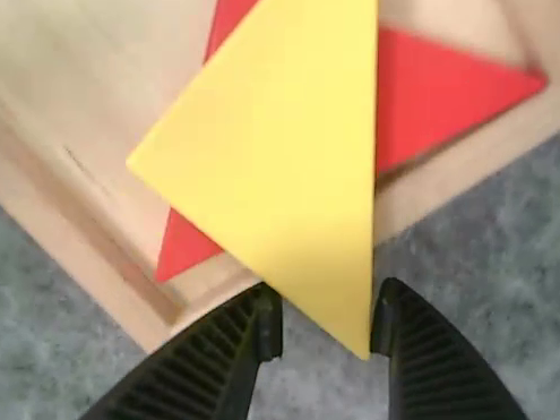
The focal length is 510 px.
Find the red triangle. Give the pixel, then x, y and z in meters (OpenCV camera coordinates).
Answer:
(442, 95), at (0.037, -0.026, 0.115)

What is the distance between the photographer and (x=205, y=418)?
85mm

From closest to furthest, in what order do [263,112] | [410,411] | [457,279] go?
[410,411]
[263,112]
[457,279]

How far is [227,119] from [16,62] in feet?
0.164

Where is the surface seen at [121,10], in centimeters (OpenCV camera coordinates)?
(-3.4, -4.3, 11.5)

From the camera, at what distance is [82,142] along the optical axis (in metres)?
0.125

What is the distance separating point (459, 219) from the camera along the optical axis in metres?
0.125

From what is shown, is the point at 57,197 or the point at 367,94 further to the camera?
the point at 57,197

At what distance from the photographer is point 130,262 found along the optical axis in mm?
134

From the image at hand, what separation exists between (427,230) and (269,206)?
4.1 centimetres

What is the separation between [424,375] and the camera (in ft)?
0.307

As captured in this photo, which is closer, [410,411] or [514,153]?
[410,411]

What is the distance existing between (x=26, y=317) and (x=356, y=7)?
0.114 metres

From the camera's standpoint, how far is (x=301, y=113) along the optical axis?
108 millimetres

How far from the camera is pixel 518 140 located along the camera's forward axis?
0.115 m

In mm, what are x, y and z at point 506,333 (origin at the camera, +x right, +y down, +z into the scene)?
(61, 34, 135)

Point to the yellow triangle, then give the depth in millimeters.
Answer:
[283, 180], 114 millimeters

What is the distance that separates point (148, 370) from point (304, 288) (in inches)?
1.59

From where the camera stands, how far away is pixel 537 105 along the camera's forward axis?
0.113m
